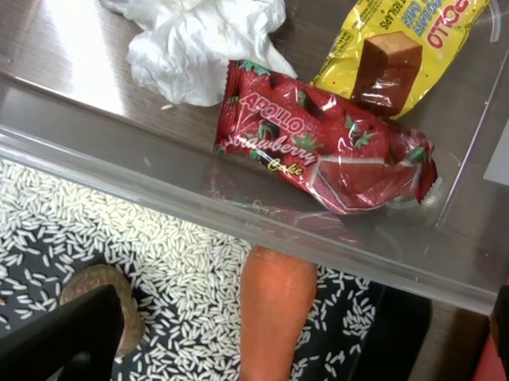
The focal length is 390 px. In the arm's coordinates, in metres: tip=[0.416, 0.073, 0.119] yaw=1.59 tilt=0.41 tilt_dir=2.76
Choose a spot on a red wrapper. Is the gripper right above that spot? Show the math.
Red wrapper: pixel (350, 156)
Where the gripper would land: (289, 257)
Error right in the image ≈ 0.036 m
Error up in the image ≈ 0.032 m
Image right, in the arm's axes = (cos(yaw), sin(yaw)) = (cos(1.59), sin(1.59)) = (-0.019, 1.000)
Image up, in the arm's axes = (-sin(yaw), cos(yaw)) = (-1.000, -0.019)
Move = error right × image right + error up × image up = 0.036 × (-0.019, 1.000) + 0.032 × (-1.000, -0.019) = (-0.033, 0.035) m
Target = tip + move = (0.416, 0.073) + (-0.033, 0.035) = (0.383, 0.108) m
Length of the move = √((-0.033)² + 0.035²) = 0.048 m
Lined up (within 0.02 m)? 0.048 ≥ 0.02, so no
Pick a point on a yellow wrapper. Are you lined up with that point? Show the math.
Yellow wrapper: pixel (419, 7)
Where the gripper would land: (289, 257)
Error right in the image ≈ 0.069 m
Error up in the image ≈ 0.105 m
Image right, in the arm's axes = (cos(yaw), sin(yaw)) = (cos(1.59), sin(1.59)) = (-0.019, 1.000)
Image up, in the arm's axes = (-sin(yaw), cos(yaw)) = (-1.000, -0.019)
Move = error right × image right + error up × image up = 0.069 × (-0.019, 1.000) + 0.105 × (-1.000, -0.019) = (-0.106, 0.067) m
Target = tip + move = (0.416, 0.073) + (-0.106, 0.067) = (0.310, 0.140) m
Length of the move = √((-0.106)² + 0.067²) = 0.125 m
Lined up (within 0.02 m)? 0.125 ≥ 0.02, so no
